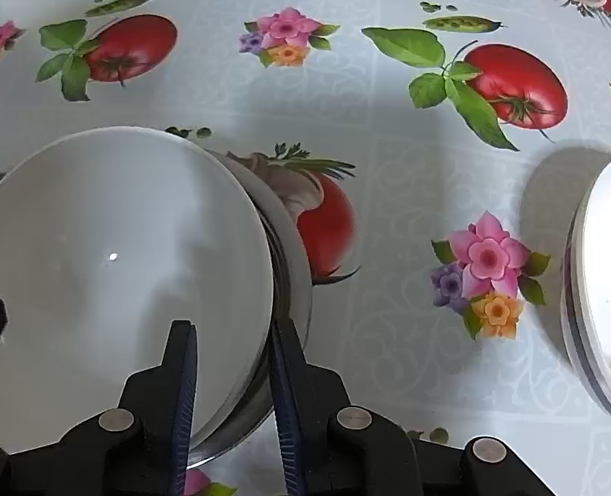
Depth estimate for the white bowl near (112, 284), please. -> 0.159 m.
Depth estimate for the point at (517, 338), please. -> 0.173 m.
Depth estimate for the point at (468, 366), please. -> 0.171 m.
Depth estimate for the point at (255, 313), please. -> 0.116 m.
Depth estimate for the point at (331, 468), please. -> 0.072 m.
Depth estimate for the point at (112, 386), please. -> 0.151 m.
